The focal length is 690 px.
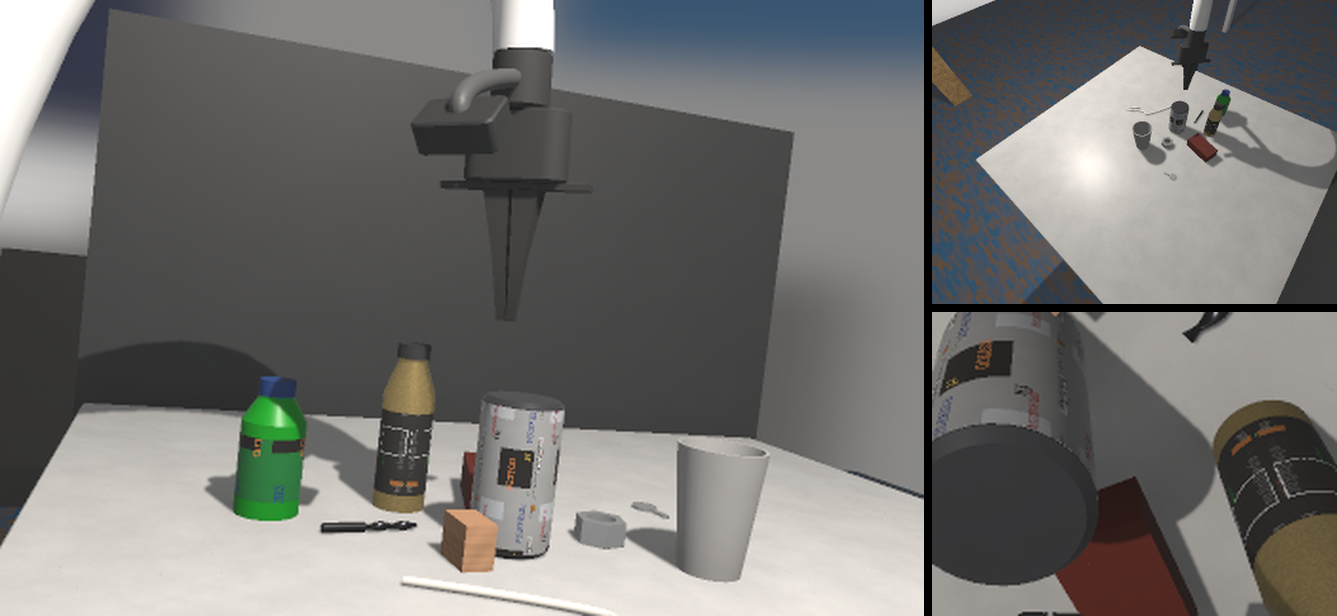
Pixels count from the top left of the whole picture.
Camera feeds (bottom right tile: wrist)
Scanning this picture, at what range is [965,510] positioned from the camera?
216 millimetres

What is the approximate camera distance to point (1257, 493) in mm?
300

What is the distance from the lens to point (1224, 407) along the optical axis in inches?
13.71

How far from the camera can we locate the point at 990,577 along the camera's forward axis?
0.765ft

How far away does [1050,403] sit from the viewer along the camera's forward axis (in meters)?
0.228

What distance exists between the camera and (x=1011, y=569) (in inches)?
9.13

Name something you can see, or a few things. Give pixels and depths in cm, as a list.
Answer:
- bottle (1315, 555): 26.1 cm
- can (1003, 446): 20.5 cm

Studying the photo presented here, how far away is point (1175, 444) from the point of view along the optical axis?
35.7 cm

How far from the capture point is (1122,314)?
0.317 meters
